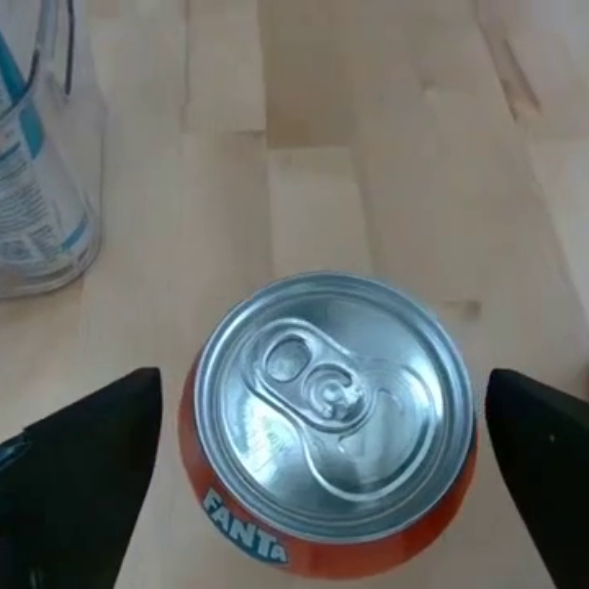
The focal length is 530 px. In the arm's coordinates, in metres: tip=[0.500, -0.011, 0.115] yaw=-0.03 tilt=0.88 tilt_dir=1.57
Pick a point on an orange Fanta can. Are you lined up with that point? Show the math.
Orange Fanta can: pixel (328, 421)
Spot straight below the gripper: (307, 393)
Gap right in the picture ≈ 0.004 m
Gap up in the picture ≈ -0.008 m
Picture right, in the arm's axes = (cos(yaw), sin(yaw)) = (cos(-0.03), sin(-0.03)) = (1.000, -0.030)
Picture up, in the arm's axes = (-sin(yaw), cos(yaw)) = (0.030, 1.000)
Move = gap right · picture right + gap up · picture up = 0.004 · (1.000, -0.030) + (-0.008) · (0.030, 1.000) = (0.004, -0.008) m
New position = tip + move = (0.500, -0.011) + (0.004, -0.008) = (0.504, -0.019) m
Distance to move = √(0.004² + (-0.008)²) = 0.009 m
Lined up (within 0.02 m)? 0.009 < 0.02, so yes
